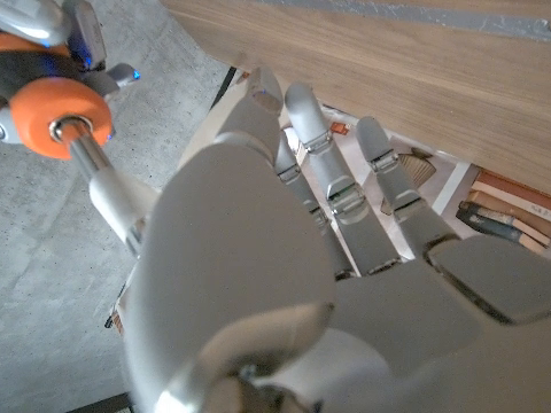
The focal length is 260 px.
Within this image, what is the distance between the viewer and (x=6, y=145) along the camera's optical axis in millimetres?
676

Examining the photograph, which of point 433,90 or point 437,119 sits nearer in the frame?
point 433,90

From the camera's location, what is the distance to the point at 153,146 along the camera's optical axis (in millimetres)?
919

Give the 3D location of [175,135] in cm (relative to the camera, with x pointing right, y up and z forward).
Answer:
(-36.1, 23.4, 95.2)

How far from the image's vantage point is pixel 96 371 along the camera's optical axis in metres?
1.204

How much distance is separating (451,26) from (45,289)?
1224 millimetres

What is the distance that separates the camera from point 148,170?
3.104 ft

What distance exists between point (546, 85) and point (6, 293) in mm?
1289

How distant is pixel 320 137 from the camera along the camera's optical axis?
13.4cm

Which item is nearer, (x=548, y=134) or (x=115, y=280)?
(x=548, y=134)

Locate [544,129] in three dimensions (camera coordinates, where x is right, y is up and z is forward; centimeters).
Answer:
(31.6, 8.3, 28.7)

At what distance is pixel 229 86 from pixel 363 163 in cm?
55.2

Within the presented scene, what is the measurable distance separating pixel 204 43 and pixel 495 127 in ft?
2.582

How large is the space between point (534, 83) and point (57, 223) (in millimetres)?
1118

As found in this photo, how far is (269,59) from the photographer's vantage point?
60.9 centimetres

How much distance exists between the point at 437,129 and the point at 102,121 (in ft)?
1.525

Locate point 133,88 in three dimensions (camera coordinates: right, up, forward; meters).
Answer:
(-0.427, 0.326, 0.805)

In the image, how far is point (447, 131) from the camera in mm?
406

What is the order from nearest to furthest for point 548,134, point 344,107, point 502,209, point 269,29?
point 548,134 → point 502,209 → point 269,29 → point 344,107

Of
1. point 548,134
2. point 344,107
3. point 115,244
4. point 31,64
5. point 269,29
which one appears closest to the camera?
point 31,64

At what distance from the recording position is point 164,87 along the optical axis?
860mm

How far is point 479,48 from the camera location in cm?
26.1

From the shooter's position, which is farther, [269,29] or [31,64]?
[269,29]
